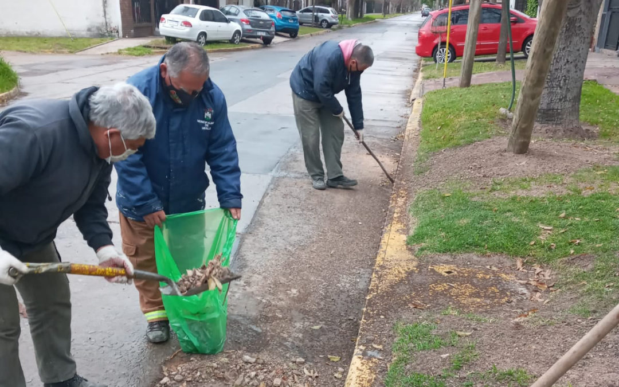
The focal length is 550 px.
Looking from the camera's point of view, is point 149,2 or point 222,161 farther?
point 149,2

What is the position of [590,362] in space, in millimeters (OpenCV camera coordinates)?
(1371, 826, 2711)

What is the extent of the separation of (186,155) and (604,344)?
97.3 inches

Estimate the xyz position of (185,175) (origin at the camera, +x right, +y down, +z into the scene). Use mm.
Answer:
(-734, -105, 3283)

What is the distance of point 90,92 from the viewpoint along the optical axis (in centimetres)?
238

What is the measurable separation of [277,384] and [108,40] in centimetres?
2376

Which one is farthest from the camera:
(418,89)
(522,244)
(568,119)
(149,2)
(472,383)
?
(149,2)

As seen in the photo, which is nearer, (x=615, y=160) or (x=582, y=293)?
(x=582, y=293)

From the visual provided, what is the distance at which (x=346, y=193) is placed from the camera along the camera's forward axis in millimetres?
6344

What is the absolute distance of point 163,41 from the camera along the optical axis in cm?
2392

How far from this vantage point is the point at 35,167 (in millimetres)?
2188

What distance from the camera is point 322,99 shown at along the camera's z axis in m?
5.76

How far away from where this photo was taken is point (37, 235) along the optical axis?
2.43 m

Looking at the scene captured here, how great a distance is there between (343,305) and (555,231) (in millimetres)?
1749

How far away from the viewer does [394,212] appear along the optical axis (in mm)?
5414

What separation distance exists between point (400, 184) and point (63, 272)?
447cm

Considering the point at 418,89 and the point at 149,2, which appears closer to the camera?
the point at 418,89

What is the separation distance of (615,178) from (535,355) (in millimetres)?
3001

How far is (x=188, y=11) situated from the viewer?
22281 millimetres

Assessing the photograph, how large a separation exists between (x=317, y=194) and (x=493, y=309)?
3072mm

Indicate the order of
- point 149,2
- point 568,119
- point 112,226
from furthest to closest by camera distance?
1. point 149,2
2. point 568,119
3. point 112,226

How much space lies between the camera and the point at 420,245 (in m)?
4.48

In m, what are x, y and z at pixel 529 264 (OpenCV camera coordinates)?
(1.60, 0.51, 4.02)
